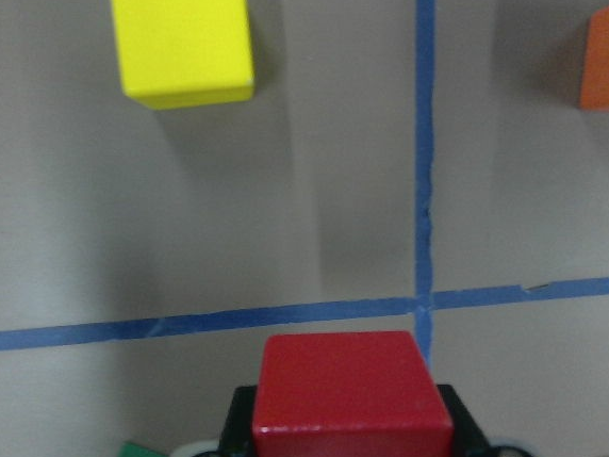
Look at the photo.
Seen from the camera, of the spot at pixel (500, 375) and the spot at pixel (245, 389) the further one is the spot at pixel (500, 375).
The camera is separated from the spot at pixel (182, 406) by 25.6 centimeters.
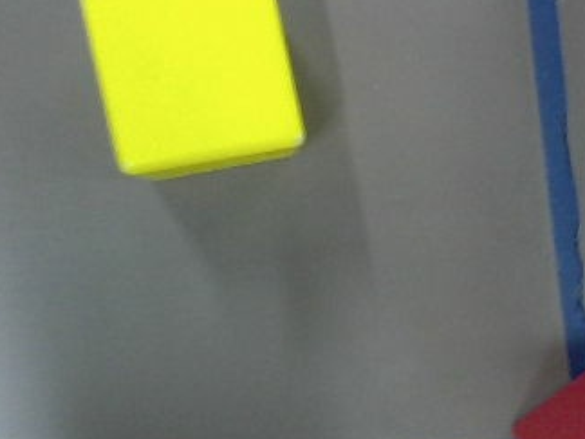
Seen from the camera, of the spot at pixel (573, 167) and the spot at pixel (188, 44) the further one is the spot at pixel (573, 167).
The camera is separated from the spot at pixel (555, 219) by 27.6 centimeters.
